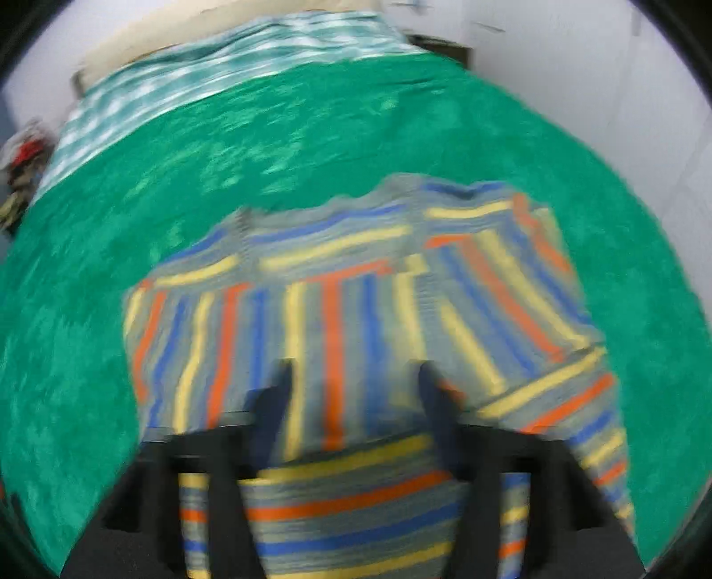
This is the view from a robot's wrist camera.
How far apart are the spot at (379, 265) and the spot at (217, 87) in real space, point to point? It's about 0.846 meters.
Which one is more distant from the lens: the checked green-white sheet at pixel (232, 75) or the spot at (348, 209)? I think the checked green-white sheet at pixel (232, 75).
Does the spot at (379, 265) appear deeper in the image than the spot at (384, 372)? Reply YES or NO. YES
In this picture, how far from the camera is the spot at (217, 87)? That's 0.588 meters.
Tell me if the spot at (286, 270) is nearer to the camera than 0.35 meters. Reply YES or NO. YES
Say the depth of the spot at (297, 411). I'd say 0.159 meters.
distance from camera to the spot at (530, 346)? 0.168 meters from the camera.
